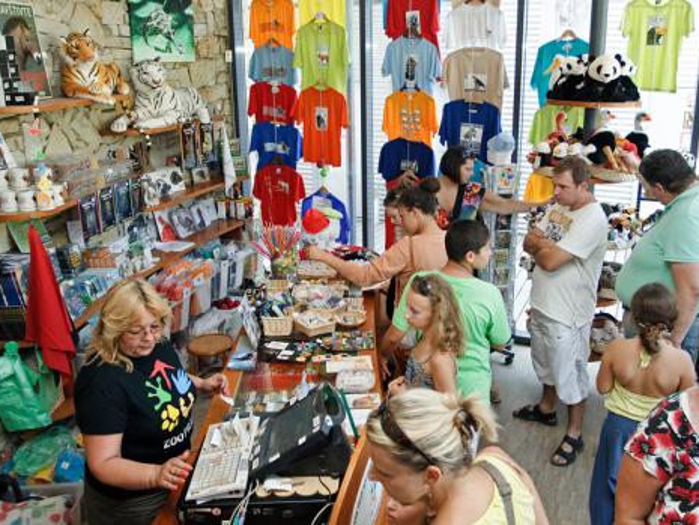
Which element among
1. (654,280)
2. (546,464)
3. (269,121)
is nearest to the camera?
(654,280)

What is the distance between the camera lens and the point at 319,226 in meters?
5.42

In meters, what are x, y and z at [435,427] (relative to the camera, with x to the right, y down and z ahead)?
(0.20, 0.39, 1.61)

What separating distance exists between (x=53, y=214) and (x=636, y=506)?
3.58 m

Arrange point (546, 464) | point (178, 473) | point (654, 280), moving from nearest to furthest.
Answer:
1. point (178, 473)
2. point (654, 280)
3. point (546, 464)

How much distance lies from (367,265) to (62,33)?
2.51 metres

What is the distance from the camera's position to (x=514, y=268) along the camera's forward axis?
210 inches

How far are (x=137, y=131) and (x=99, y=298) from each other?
1.29 meters

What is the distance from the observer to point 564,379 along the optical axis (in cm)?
407

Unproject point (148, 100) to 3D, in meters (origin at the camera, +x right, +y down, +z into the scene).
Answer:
(-1.49, -1.21, 5.09)

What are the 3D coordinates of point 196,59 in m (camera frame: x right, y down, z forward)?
(-1.32, -1.75, 5.88)

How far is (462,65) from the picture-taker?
538 cm

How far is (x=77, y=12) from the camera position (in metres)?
4.57

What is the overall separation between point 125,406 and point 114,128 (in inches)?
120

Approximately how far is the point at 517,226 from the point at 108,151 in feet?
10.2

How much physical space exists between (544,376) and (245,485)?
9.01 feet

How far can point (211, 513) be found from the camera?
2025 mm

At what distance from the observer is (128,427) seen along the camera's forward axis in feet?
7.61

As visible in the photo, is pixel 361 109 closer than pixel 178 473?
No

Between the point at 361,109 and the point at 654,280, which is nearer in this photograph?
the point at 654,280

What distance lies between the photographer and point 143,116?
502 cm

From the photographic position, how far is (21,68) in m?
3.91

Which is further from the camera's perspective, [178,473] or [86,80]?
[86,80]
